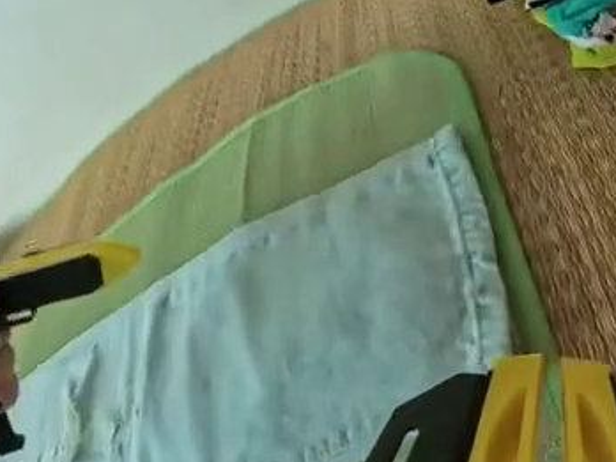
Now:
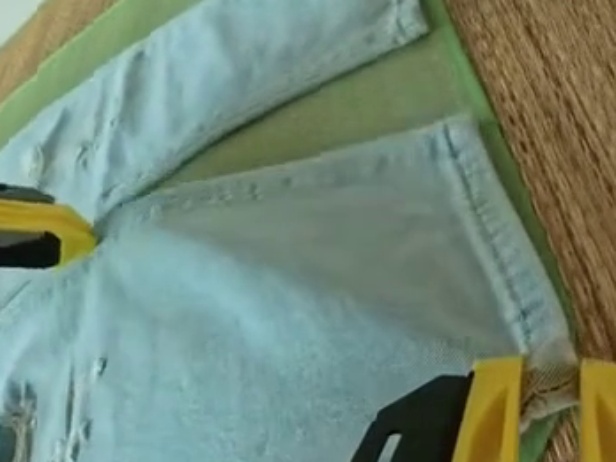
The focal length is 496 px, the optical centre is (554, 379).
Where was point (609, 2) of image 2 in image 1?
out of view
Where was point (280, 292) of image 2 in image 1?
out of view
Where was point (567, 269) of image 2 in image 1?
out of view
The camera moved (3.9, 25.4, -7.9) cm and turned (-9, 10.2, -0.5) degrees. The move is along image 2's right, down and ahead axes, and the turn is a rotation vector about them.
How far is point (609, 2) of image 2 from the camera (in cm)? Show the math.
Same point in image 1: out of view, so can't triangulate
Depth ≈ 36.9 cm
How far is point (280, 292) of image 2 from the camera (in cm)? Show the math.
Same point in image 1: out of view, so can't triangulate
Depth ≈ 31.0 cm
